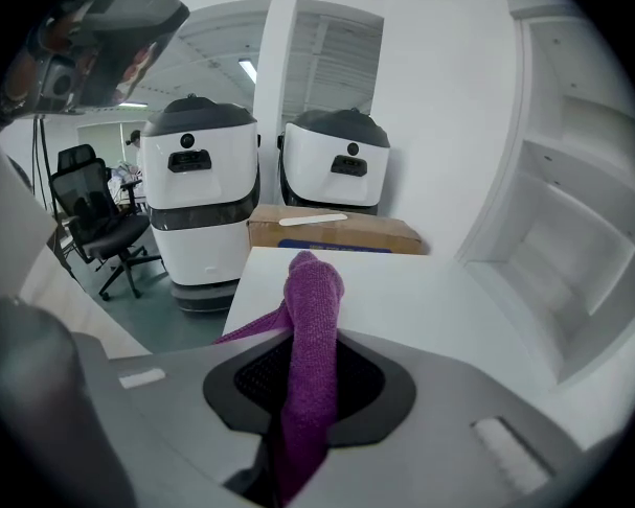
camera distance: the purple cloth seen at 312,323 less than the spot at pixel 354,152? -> yes
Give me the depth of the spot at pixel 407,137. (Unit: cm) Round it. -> roughly 66 cm
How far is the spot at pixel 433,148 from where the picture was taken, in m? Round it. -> roughly 0.51 m
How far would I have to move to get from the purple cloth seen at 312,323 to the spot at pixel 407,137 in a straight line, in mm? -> roughly 1004 mm
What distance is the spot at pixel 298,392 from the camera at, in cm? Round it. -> roughly 7 cm
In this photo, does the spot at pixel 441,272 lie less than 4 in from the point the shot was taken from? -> no
